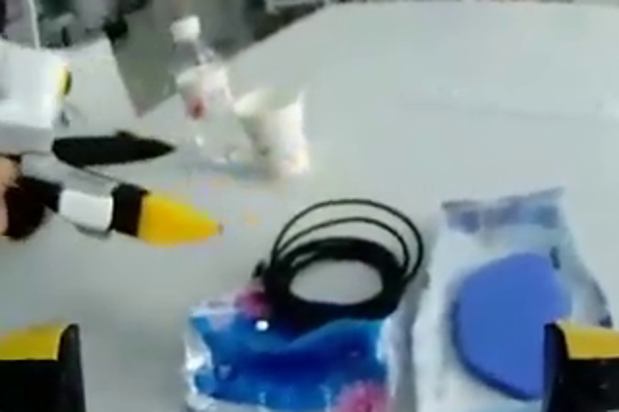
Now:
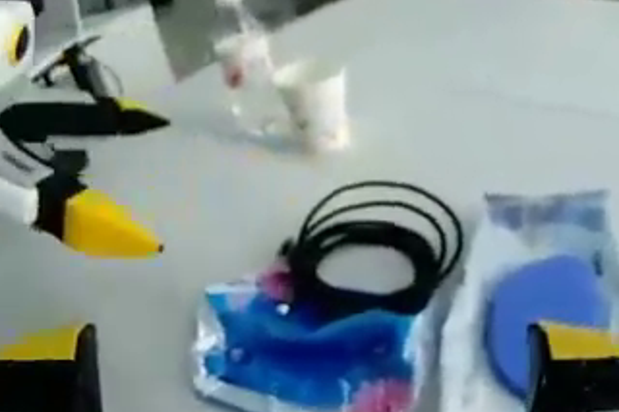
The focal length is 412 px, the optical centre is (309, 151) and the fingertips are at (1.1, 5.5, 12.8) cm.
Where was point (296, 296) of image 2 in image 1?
[274, 313]
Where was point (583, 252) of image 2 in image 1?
[540, 248]
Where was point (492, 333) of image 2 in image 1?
[460, 330]
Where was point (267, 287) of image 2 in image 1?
[246, 306]
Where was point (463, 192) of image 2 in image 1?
[421, 203]
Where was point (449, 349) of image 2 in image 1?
[419, 347]
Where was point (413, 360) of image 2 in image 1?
[386, 361]
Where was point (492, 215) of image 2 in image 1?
[449, 222]
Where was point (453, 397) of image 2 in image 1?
[427, 391]
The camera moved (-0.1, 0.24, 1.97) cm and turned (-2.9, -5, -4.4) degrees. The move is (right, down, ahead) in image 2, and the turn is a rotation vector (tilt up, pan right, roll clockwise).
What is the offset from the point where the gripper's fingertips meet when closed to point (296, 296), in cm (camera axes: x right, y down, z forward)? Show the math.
In image 1: (274, 313)
Lens distortion: small
Without the rotation = (274, 313) rotated by (2.9, 5, 4.4) degrees = (299, 287)
Parallax in y = 287 - 296 = -9 px, too small to triangulate
Depth by eye ~ 25.8 cm
Right of the camera ~ -0.8 cm
Down from the camera ~ 9.5 cm
From the fingertips = (right, down, depth) - fingertips = (-0.8, 9.5, 25.8) - (1.1, 5.5, 12.8) = (-1.9, 4.0, 13.0) cm
Between the fingers? no
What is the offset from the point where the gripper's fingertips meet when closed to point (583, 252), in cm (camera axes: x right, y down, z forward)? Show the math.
In image 1: (540, 248)
Lens distortion: too large to triangulate
Depth by eye ~ 22.8 cm
Right of the camera ~ 18.6 cm
Down from the camera ~ 6.9 cm
From the fingertips = (right, down, depth) - fingertips = (18.6, 6.9, 22.8) - (1.1, 5.5, 12.8) = (17.5, 1.4, 10.0) cm
Between the fingers? no
